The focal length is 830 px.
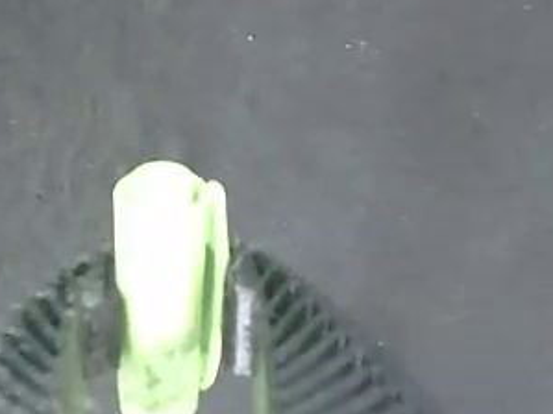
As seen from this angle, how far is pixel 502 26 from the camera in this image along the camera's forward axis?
0.21 metres

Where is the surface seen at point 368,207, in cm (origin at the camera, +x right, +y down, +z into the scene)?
(2.5, 0.0, 22.7)

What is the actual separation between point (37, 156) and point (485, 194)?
120mm

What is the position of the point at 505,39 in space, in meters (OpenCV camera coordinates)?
(0.058, -0.042, 0.212)

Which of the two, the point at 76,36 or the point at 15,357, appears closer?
the point at 15,357

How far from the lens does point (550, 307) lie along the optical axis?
0.787ft

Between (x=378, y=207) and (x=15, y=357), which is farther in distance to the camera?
(x=378, y=207)

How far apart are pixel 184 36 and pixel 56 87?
1.41 inches

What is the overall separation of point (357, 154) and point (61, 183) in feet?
0.26

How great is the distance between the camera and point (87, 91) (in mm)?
213

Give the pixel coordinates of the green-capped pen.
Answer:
(169,268)

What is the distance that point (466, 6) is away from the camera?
20.8 cm

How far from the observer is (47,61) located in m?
0.21

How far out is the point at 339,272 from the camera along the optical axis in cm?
23.4

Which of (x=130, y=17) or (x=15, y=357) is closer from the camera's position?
(x=15, y=357)

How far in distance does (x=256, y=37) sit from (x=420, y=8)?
0.04 metres

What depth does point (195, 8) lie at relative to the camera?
20.6 centimetres

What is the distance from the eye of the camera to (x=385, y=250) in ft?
0.76
